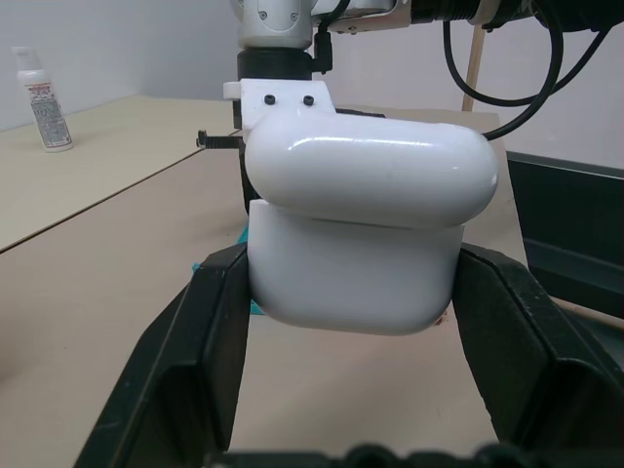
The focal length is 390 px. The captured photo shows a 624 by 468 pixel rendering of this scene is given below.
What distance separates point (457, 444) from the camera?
151mm

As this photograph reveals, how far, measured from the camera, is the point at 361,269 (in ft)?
0.282

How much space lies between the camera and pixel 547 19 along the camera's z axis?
0.813 ft

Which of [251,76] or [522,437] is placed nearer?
[522,437]

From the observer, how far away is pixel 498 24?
270mm

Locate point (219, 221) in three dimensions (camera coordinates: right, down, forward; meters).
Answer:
(-0.077, -0.013, 0.332)

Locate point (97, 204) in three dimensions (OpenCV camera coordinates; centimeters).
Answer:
(-20.8, -3.3, 37.5)

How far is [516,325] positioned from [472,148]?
0.032 meters

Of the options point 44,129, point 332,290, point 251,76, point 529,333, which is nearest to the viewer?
point 529,333

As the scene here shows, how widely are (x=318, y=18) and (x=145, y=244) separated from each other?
0.683ft

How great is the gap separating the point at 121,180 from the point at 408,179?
0.420 m

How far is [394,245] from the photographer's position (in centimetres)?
8.4

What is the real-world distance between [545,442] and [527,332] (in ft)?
0.063

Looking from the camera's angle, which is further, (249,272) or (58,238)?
(58,238)

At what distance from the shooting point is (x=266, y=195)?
7.4 centimetres

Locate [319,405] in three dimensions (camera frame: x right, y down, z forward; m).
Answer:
(0.004, 0.076, 0.172)

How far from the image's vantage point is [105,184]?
41.3 cm

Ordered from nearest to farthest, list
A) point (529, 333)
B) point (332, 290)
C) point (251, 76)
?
point (529, 333), point (332, 290), point (251, 76)

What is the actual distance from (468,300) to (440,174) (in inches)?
1.29

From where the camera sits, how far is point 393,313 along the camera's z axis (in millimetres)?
88

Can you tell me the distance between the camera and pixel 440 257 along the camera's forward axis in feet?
0.277

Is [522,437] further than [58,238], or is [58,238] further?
[58,238]
